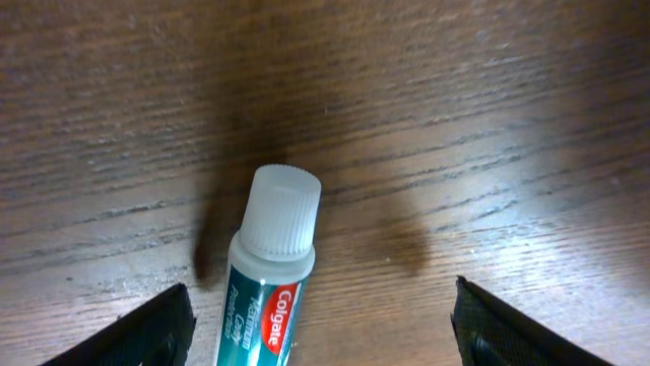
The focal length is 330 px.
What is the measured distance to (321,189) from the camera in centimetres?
9.2

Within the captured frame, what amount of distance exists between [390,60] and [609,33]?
55mm

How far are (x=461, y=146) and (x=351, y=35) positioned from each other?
42mm

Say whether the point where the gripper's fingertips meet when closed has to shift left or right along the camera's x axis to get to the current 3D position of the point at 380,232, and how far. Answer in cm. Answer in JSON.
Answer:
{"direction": "right", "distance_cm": 1.7}

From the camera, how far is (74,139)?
0.271 ft

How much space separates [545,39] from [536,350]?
71mm

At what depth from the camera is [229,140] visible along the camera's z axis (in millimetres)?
85

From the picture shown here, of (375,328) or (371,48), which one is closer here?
(371,48)

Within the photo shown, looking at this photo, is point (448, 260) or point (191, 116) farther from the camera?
point (448, 260)

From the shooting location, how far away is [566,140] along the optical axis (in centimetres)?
9.2

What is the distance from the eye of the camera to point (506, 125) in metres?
0.089

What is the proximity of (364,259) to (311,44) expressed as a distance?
0.064 metres

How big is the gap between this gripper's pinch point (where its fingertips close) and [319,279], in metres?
0.010

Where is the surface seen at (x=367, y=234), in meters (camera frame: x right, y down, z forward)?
(0.012, 0.015, 0.099)

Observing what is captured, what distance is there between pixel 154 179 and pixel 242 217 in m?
0.025

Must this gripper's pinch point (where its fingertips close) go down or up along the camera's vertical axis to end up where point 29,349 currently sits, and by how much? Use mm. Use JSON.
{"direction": "down", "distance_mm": 21}

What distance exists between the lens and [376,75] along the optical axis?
82mm

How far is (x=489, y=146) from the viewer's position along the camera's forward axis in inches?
3.58

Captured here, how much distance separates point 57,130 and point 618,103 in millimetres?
147

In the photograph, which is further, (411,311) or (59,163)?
(411,311)

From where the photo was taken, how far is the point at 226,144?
8.6 centimetres

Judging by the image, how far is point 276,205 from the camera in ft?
0.260

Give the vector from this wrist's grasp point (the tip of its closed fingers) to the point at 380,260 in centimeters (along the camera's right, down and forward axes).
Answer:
(1.8, -1.0, 0.8)

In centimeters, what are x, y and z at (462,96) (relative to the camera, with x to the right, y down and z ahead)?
(3.5, -2.3, 8.5)

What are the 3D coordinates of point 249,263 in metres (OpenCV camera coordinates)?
(-0.019, 0.020, 0.081)
